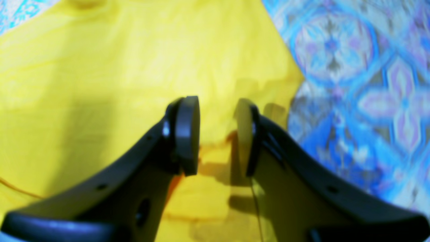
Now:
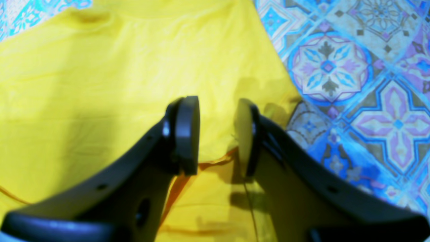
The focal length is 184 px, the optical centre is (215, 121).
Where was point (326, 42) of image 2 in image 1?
[330, 20]
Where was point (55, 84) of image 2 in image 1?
[53, 73]
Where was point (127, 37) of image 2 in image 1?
[125, 23]
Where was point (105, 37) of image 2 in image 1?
[102, 23]
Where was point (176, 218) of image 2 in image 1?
[177, 203]
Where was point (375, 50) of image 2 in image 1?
[380, 27]
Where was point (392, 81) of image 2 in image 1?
[398, 59]
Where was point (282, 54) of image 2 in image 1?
[284, 33]
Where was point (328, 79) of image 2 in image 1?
[333, 58]
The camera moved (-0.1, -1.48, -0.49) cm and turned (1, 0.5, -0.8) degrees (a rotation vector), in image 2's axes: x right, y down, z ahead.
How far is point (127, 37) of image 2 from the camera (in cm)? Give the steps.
In image 1: (125, 23)
Lens distortion: small
Corrected for the turn = (125, 23) rotated by (-1, -0.5, 0.8) degrees = (125, 25)
Disparity in y = 25 - 37 = -12 px
Pixels from centre = 25 - 121 = -96 px
Depth = (focal length * move down - pixels from centre * move ahead) / disparity = (184 * (-1.48) - (-96) * (-0.49)) / (-12) = (-272.32 - 47.04) / (-12) = -319.36 / (-12) = 26.6 cm
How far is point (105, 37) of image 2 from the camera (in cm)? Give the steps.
In image 1: (102, 23)
Lens distortion: small
Corrected for the turn = (102, 23) rotated by (-1, -0.5, 0.8) degrees = (102, 25)
Disparity in y = 25 - 37 = -12 px
Pixels from centre = 25 - 121 = -96 px
Depth = (focal length * move down - pixels from centre * move ahead) / disparity = (184 * (-1.48) - (-96) * (-0.49)) / (-12) = (-272.32 - 47.04) / (-12) = -319.36 / (-12) = 26.6 cm
